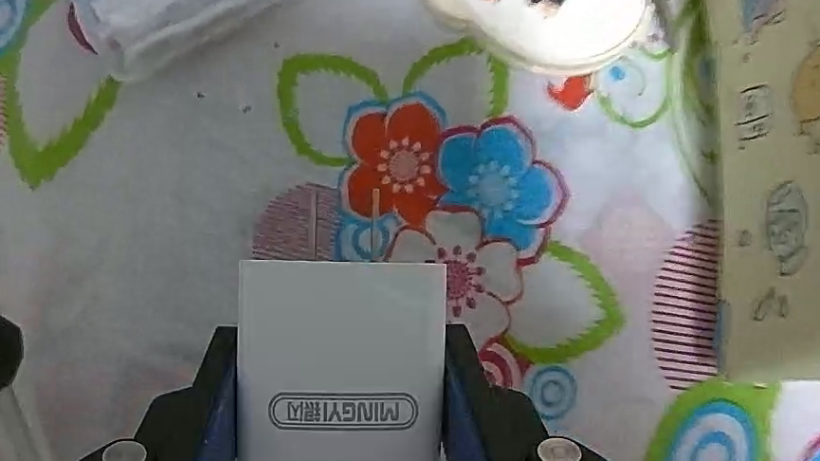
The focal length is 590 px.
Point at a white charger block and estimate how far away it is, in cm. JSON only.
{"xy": [341, 344], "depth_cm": 10.2}
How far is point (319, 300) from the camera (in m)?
0.104
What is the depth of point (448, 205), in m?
0.173
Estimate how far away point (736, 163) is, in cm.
14.5
